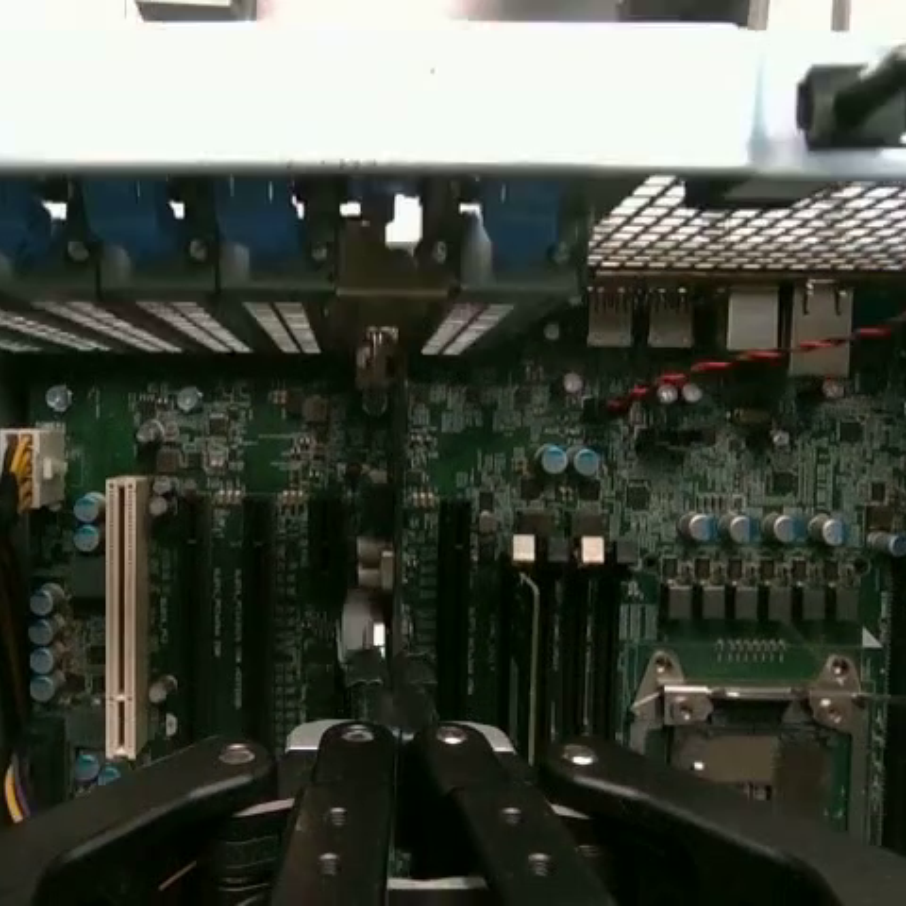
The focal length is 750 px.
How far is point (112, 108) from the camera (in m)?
0.085
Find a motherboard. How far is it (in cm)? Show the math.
Pixel: (576, 533)
Opposite edges: (31, 523), (891, 567)
Size in the image = sqrt((891 - 31)^2 + (567 - 523)^2) = 861 px
Real size: about 27.4 cm
Distance = focal length * real size / size in the image = 750 * 27.4 / 861 = 23.9 cm
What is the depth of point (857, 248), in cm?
17.4
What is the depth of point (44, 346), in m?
0.213
